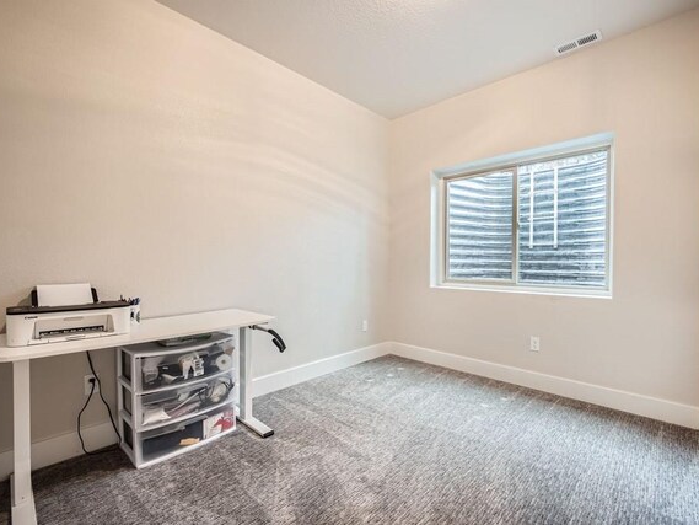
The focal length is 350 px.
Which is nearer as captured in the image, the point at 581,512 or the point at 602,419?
the point at 581,512

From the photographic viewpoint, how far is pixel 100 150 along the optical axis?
2.06 m

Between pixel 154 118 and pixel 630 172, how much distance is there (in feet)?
10.6

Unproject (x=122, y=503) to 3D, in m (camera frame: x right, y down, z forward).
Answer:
(-1.01, 1.07, 1.58)

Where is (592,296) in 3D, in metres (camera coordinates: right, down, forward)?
(1.83, 0.26, 2.61)

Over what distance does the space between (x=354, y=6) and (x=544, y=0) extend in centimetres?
116

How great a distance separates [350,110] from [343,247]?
1.38 metres

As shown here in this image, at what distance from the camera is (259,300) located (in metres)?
2.81

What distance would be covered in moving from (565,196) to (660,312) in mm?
1111

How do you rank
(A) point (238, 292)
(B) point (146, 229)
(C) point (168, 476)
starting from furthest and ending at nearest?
(A) point (238, 292)
(B) point (146, 229)
(C) point (168, 476)

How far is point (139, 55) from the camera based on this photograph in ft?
7.20

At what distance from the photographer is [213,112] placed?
8.27 feet

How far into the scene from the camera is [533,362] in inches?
114

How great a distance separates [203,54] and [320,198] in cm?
137

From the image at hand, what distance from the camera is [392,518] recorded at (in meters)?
1.47

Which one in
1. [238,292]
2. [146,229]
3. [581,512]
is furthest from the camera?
[238,292]

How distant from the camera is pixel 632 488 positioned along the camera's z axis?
1.64 metres

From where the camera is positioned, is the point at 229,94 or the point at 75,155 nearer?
the point at 75,155

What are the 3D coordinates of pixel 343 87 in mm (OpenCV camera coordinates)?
(-54, -1618, 3255)

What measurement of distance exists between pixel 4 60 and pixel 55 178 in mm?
588

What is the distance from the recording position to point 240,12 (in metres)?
2.31

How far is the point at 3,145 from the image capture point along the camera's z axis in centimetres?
178

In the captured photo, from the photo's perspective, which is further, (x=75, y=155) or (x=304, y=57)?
(x=304, y=57)
